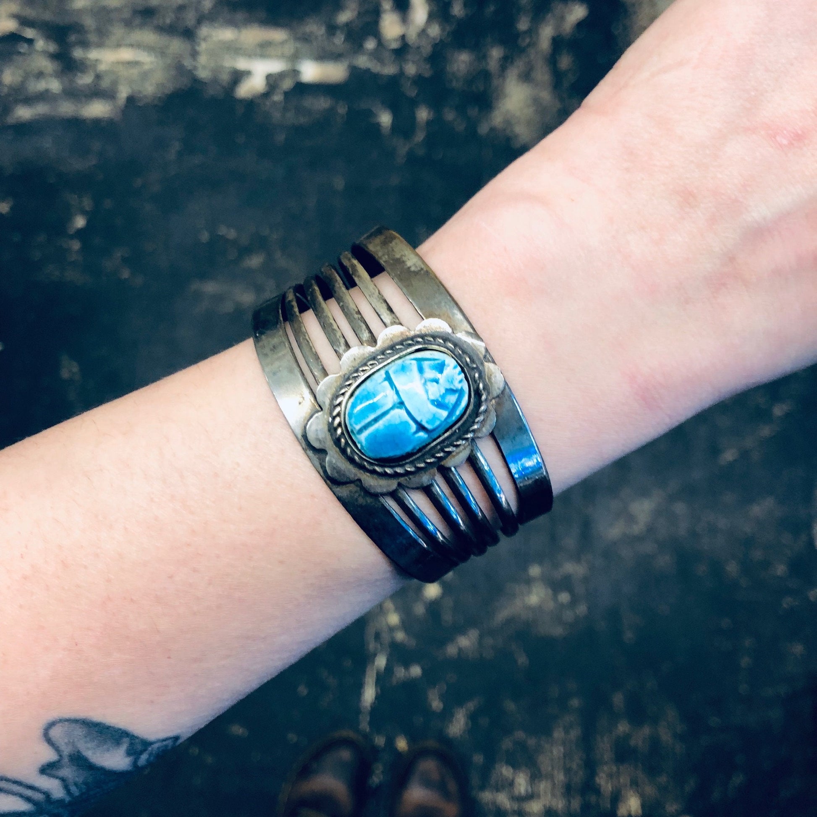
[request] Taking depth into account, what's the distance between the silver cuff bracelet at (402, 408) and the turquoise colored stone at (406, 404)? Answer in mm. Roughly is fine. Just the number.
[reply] 1
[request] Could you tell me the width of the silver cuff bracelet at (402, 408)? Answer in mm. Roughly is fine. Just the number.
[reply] 39
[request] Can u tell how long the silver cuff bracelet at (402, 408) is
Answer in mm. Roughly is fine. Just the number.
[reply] 61
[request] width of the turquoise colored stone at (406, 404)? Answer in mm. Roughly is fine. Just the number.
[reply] 16
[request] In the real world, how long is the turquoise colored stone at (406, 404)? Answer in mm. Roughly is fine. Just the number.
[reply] 24
